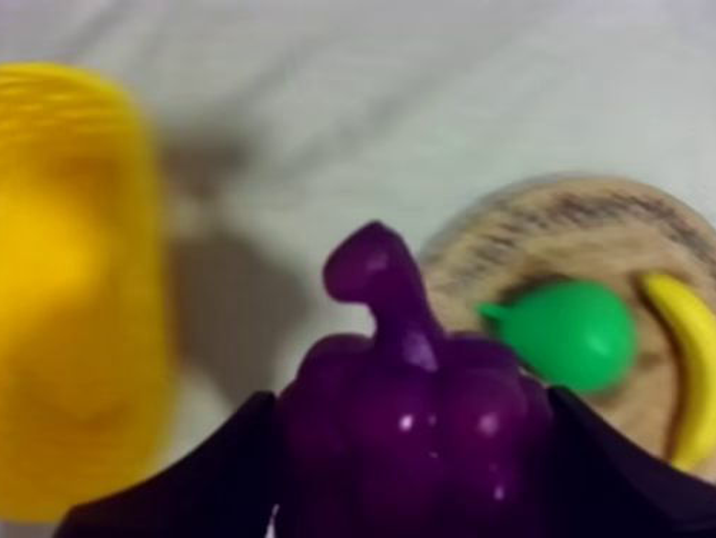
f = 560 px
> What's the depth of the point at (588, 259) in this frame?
about 14.3 inches
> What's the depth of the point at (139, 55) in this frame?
about 14.5 inches
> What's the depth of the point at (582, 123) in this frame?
about 14.9 inches
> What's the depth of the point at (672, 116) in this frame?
about 15.0 inches
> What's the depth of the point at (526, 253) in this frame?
about 14.2 inches
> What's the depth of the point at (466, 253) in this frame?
about 14.2 inches
